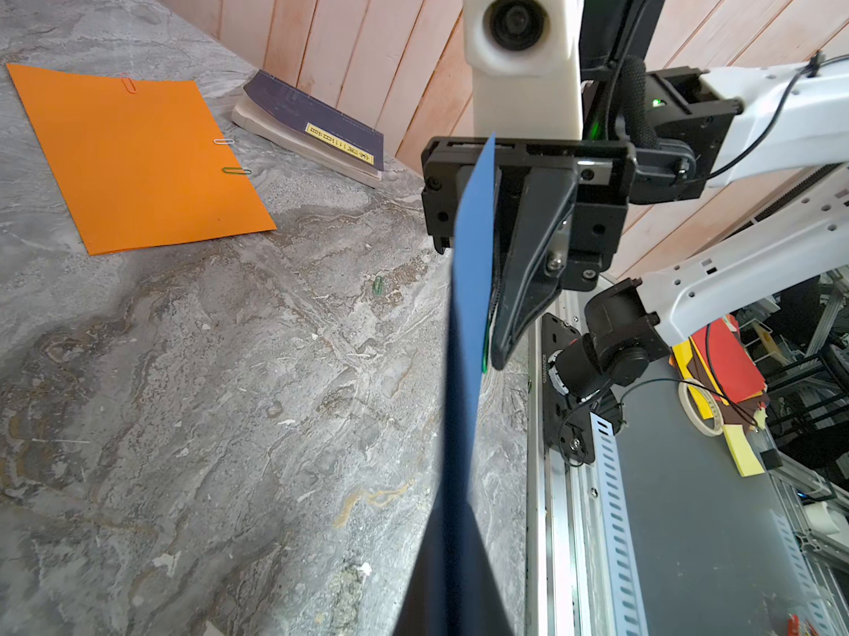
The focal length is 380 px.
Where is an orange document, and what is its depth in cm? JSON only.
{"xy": [136, 154], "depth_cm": 35.7}
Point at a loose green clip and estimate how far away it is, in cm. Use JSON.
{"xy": [378, 284], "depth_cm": 42.6}
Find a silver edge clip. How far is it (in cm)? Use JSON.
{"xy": [222, 141], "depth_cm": 41.8}
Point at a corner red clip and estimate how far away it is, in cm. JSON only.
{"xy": [128, 84], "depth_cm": 39.6}
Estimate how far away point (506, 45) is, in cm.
12.6
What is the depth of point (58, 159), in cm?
31.7
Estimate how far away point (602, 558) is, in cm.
37.6
